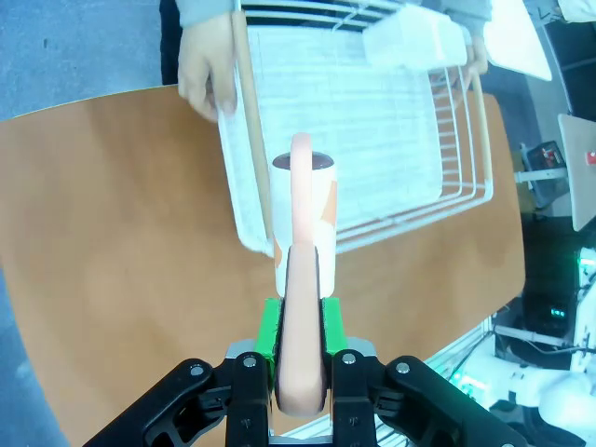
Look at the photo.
Query: How far is the spot at pixel (x=277, y=313) from where the picture was taken? No need to be exact.
Result: 133 mm
Query: How far is the spot at pixel (x=520, y=127) from where the picture was taken? No need to be exact.
Result: 2430 mm
Query: How far is the spot at pixel (x=141, y=84) from where the picture was taken? No need to be exact.
Result: 1137 mm
Query: How far is the spot at pixel (x=173, y=306) from where the picture was taken? No need to be exact.
Result: 450 mm
Query: How far is the spot at pixel (x=407, y=204) from where the picture was taken? No need to be exact.
Result: 609 mm
Query: How far is the spot at pixel (x=73, y=62) from where the picture was taken? No need to be exact.
Result: 1004 mm
Query: Give me the depth of the spot at pixel (x=123, y=218). No need to be exact.
Result: 423 mm
Query: For the log: distance between the spot at pixel (x=277, y=313) and the spot at pixel (x=407, y=204)? No need to be exact.
Result: 528 mm
